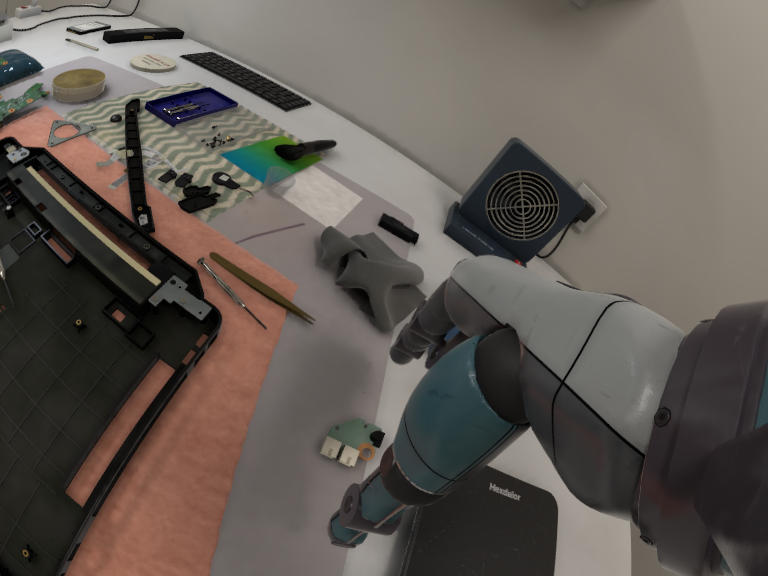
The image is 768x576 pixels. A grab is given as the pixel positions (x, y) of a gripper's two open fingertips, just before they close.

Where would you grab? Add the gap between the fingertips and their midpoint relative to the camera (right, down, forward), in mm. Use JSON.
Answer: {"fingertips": [[261, 307], [281, 285]], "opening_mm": 33, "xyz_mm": [-96, 7, 282]}

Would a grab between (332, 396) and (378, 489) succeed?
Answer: No

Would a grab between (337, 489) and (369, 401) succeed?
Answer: Yes

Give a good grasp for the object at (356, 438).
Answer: [[337, 490], [365, 399]]

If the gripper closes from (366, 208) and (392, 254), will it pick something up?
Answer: No

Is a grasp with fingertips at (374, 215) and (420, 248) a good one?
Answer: Yes

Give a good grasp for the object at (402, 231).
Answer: [[382, 210], [410, 255]]

